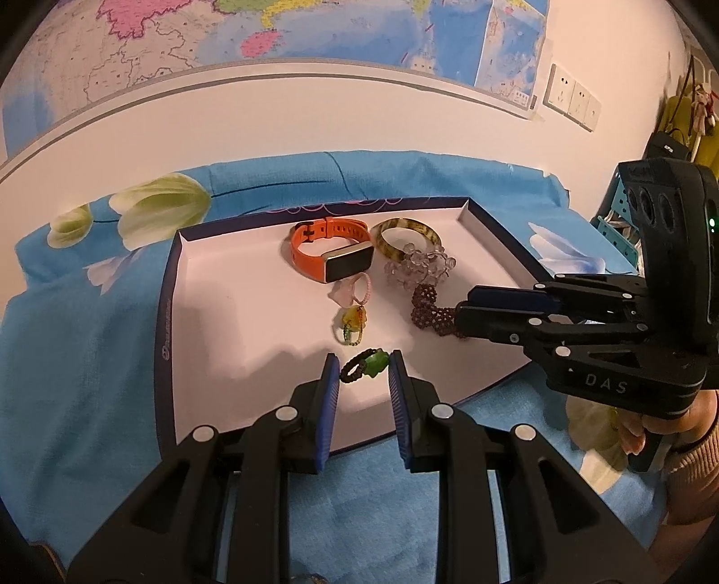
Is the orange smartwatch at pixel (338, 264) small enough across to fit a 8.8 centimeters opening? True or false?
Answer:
True.
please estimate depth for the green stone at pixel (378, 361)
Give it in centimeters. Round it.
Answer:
Somewhere near 12 centimeters.
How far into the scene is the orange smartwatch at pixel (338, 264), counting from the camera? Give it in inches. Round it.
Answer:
Its depth is about 8 inches.
